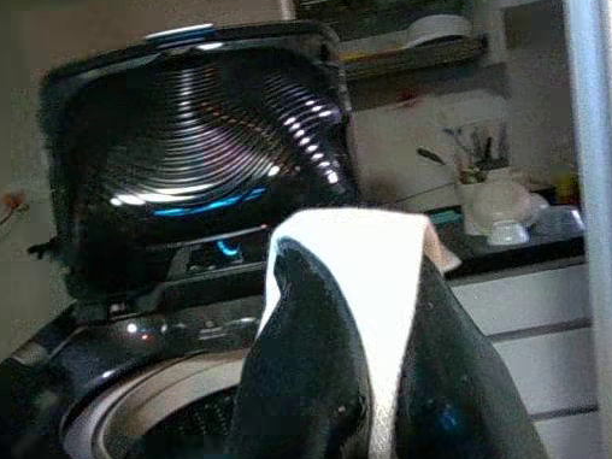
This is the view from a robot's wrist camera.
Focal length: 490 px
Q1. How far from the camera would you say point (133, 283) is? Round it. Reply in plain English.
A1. Looking through the camera, point (133, 283) is about 80 centimetres away.

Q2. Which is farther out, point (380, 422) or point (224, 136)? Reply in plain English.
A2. Comparing point (224, 136) and point (380, 422), the more distant object is point (224, 136).

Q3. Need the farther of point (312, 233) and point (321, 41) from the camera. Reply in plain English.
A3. Looking at point (312, 233) and point (321, 41), the one further back is point (321, 41).

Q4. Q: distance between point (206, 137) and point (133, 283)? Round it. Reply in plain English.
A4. Taking depth into account, point (206, 137) and point (133, 283) are 26 centimetres apart.

